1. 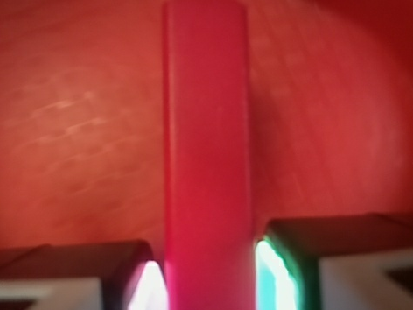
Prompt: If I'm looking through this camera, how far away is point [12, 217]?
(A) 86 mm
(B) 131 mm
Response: A

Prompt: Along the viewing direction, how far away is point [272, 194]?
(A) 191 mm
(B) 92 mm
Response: B

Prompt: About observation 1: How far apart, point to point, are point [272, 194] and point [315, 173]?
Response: 16 mm

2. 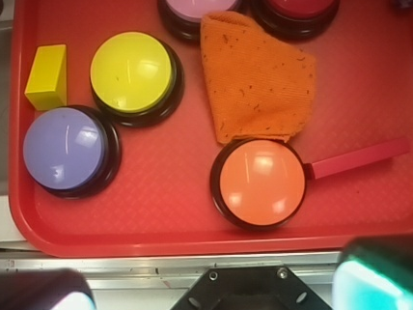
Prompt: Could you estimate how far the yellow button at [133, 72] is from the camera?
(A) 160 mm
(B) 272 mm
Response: B

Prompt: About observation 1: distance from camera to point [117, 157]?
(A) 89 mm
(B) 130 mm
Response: A

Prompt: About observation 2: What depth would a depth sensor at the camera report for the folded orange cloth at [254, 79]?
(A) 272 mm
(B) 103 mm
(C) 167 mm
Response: A

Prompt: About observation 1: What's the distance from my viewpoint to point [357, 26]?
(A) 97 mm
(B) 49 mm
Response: A

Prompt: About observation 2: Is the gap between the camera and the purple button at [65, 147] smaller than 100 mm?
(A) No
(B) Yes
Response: A

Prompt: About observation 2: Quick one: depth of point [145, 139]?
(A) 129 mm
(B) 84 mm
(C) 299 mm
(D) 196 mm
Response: C

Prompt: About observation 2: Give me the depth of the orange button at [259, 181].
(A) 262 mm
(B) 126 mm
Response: A

